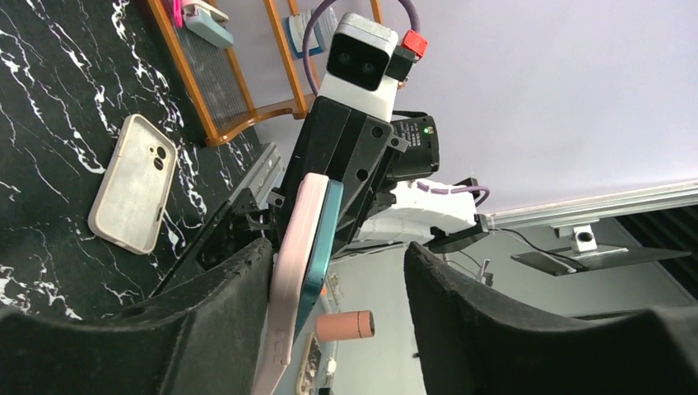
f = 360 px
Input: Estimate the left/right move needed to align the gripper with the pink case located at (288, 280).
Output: 1.8 centimeters left.
